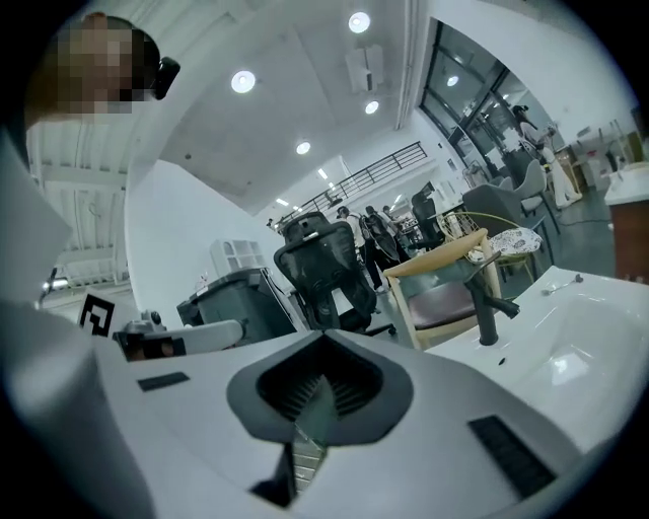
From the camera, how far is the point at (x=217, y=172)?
439.7 cm.
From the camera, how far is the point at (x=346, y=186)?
549.9 cm.
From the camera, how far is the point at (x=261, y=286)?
110.3 cm.
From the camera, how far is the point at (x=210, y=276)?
201.1 cm.
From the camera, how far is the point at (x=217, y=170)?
432.3 cm.
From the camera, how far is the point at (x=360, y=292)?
100.4 cm.
